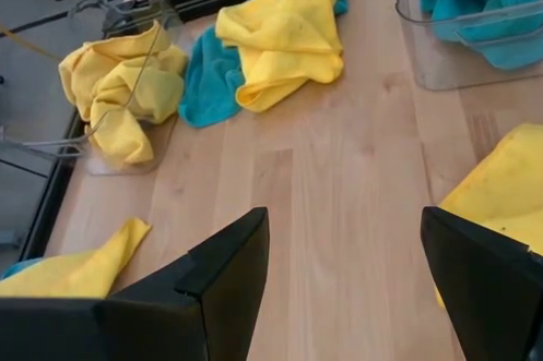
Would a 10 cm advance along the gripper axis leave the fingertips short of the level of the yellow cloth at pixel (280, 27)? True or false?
True
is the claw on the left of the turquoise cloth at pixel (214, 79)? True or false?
False
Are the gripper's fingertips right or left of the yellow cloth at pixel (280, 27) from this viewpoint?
Right
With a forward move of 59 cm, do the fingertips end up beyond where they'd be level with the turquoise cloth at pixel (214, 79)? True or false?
True
